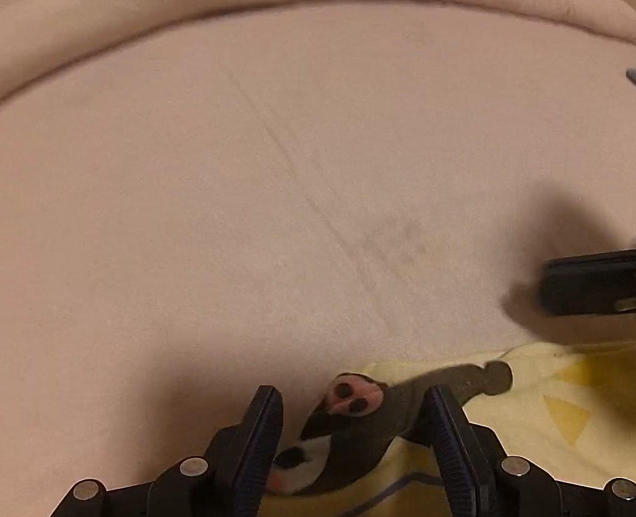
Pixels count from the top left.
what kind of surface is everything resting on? it's a soft, pale pinkish fabric surface with a few creases.
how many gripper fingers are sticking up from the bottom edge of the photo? two fingers
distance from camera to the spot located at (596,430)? 4.1 inches
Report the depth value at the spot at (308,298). 5.2 inches
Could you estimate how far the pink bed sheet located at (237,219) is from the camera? 5.9 inches
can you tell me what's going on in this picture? a black robot gripper is over a yellow cloth with a dark cartoon print, lying on pale pinkish fabric, with another black object at the right edge.
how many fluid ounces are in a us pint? 16 fluid ounces
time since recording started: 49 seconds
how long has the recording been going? it's been going for 49 seconds.
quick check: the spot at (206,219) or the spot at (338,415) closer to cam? The spot at (338,415)
